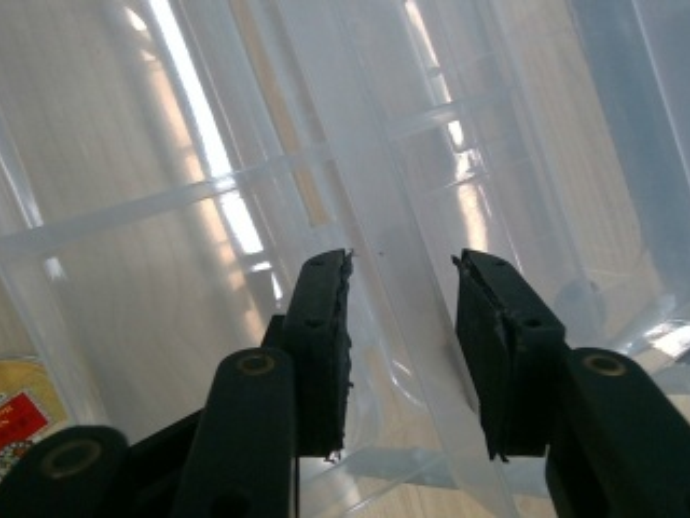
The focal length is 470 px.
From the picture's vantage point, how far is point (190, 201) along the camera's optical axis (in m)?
0.26

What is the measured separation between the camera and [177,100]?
25.6 cm

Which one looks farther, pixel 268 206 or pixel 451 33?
pixel 451 33

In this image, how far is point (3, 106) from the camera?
0.23 meters

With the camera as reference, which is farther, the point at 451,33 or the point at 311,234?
the point at 451,33

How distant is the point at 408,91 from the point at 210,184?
0.435ft

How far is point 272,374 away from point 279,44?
0.834 feet

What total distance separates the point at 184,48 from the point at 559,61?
0.25 m

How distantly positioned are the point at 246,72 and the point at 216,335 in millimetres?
151

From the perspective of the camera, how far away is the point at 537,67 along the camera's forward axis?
0.31 meters

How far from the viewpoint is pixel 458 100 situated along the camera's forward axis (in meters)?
0.29

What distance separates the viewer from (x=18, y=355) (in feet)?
0.76

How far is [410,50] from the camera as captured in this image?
0.29m

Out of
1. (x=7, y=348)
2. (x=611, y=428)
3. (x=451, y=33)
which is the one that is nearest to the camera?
(x=611, y=428)

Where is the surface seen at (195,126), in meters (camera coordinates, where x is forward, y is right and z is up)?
(0.259, -0.082, 0.073)

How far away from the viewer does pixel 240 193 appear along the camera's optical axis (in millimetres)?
265

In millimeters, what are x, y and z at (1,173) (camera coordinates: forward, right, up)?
(231, -166, 41)
